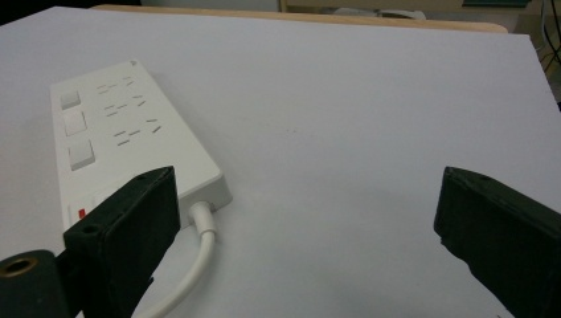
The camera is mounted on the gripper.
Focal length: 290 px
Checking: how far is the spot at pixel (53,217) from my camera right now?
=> about 18.3 centimeters
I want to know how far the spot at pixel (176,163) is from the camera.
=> about 17.5 centimeters
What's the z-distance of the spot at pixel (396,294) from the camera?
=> about 13.3 centimeters
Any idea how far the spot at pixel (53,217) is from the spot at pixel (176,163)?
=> about 9.0 centimeters
